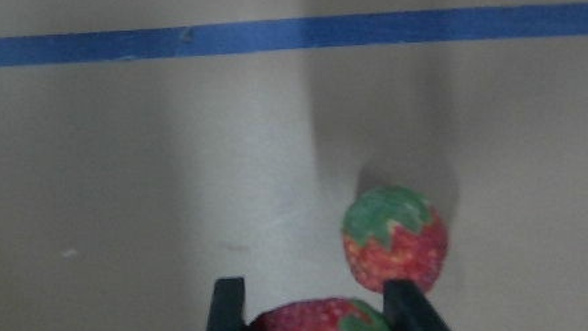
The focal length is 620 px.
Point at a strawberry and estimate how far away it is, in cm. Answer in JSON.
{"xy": [394, 231], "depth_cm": 17.6}
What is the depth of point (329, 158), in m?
0.202
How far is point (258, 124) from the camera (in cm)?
20.2
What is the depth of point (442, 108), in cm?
19.4
